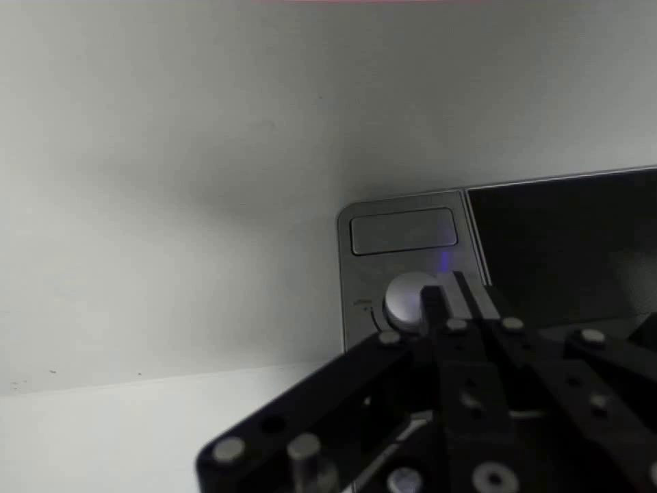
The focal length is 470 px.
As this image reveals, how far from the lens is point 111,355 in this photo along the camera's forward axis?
0.49m

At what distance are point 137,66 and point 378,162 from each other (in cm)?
13.0

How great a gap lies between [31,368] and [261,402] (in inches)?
9.35

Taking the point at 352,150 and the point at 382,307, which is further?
the point at 352,150

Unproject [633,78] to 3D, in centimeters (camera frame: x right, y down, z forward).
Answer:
(15.3, -8.4, 22.4)

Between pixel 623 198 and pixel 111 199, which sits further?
pixel 111 199

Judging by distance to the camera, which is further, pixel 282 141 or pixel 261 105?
pixel 282 141

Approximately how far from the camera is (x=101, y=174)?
27.4 centimetres

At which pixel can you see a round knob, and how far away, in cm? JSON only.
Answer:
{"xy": [404, 298], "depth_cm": 22.8}

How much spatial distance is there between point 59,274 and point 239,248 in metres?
0.14

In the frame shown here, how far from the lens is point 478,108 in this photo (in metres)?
0.24

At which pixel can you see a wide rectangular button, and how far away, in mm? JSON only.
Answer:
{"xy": [403, 231], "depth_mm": 264}

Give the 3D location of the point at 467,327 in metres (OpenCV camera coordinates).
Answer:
(0.037, 0.021, 0.121)

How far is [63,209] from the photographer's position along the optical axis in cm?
29.7

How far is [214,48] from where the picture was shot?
8.24 inches

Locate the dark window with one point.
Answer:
(584,225)

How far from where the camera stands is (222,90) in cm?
22.8

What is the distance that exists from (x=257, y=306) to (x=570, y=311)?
26.3 centimetres

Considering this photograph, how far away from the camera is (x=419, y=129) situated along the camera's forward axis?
249mm

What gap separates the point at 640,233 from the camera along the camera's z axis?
0.800 ft
